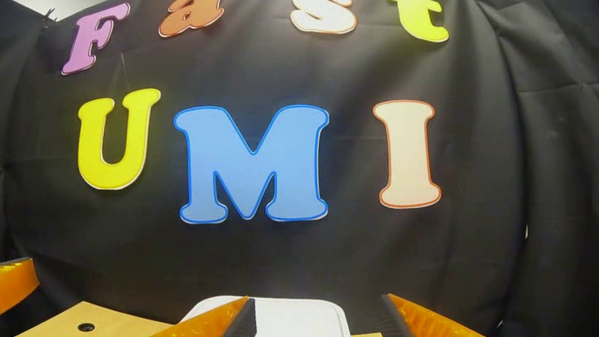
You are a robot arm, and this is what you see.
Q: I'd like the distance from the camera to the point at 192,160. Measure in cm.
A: 58.6 cm from the camera.
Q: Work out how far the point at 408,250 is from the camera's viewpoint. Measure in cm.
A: The camera is 59.6 cm from the point at 408,250.
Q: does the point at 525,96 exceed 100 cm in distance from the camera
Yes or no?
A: No.
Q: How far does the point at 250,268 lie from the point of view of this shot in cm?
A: The point at 250,268 sits about 58.1 cm away.
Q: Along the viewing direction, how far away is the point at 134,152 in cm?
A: The depth is 58.8 cm.
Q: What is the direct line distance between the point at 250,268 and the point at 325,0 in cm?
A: It's about 83.1 cm.
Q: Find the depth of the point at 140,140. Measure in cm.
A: The camera is 59.0 cm from the point at 140,140.
